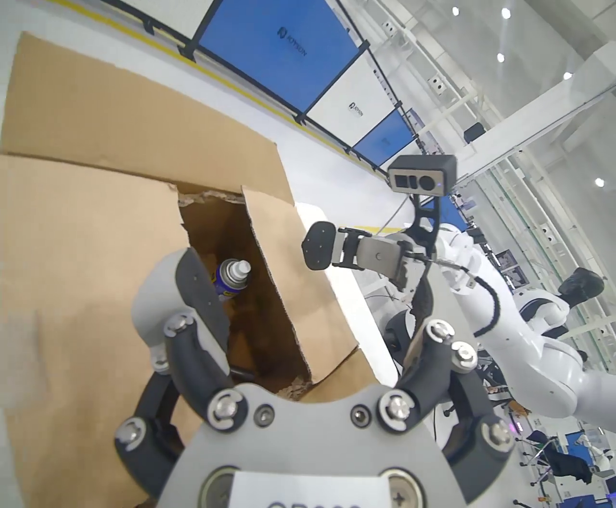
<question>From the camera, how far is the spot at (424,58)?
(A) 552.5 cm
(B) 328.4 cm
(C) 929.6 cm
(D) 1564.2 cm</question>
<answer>(A)</answer>
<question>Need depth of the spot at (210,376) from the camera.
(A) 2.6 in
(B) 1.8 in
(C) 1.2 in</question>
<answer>(A)</answer>
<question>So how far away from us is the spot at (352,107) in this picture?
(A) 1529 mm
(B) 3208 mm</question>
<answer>(B)</answer>
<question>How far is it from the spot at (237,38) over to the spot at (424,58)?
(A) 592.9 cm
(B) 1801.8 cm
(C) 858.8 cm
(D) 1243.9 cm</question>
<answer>(A)</answer>
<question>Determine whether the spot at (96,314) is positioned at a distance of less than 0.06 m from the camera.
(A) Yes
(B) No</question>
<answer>(B)</answer>
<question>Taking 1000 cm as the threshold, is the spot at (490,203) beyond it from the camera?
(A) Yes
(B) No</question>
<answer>(B)</answer>
